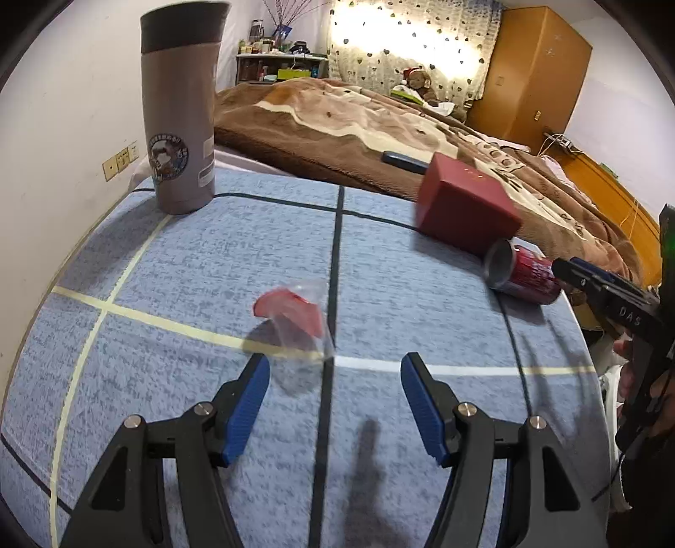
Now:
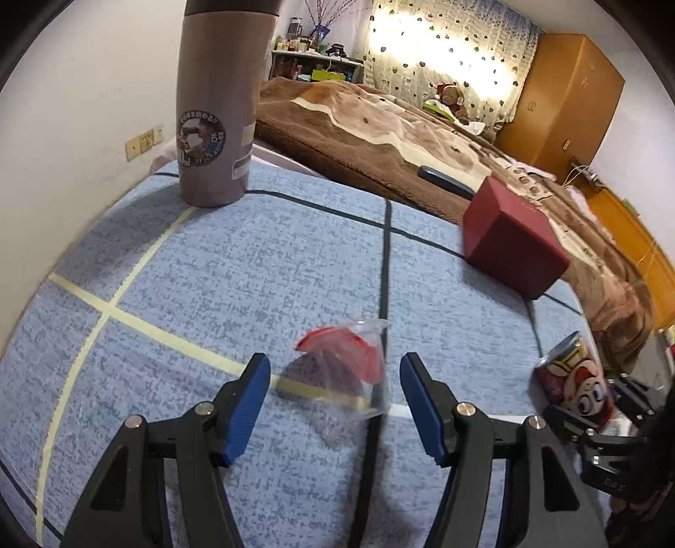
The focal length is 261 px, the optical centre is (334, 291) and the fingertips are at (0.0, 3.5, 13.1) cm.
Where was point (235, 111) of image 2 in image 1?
[194, 130]
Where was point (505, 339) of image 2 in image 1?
[459, 297]
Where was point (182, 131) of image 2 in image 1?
[152, 152]
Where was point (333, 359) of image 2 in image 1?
[283, 318]
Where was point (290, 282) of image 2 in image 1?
[252, 265]
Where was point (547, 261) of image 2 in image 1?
[497, 224]
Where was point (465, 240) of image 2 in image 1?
[418, 214]
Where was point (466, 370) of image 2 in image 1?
[416, 325]
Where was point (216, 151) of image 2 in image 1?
[182, 165]
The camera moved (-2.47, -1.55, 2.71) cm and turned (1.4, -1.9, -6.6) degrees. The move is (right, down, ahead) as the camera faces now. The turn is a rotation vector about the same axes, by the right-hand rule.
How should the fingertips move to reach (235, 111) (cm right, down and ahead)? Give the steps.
Same point in image 1: (194, 130)
Lens distortion: too large to triangulate
Depth ~ 13.7 cm
Right of the camera ~ -6.8 cm
Down from the camera ~ -12.4 cm
Offset = (right, down, depth) - fingertips = (-6.8, -12.4, 13.7) - (0.0, 3.5, 13.1) = (-6.8, -15.9, 0.6) cm
Between the fingers? no
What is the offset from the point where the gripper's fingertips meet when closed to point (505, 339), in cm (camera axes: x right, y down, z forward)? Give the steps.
Same point in image 1: (459, 297)
Lens distortion: too large to triangulate
Depth ~ 17.4 cm
Right of the camera ~ 13.7 cm
Down from the camera ~ 3.8 cm
Offset = (right, down, depth) - fingertips = (13.7, 3.8, 17.4) - (0.0, 3.5, 13.1) = (13.7, 0.3, 4.3) cm
Between the fingers? no
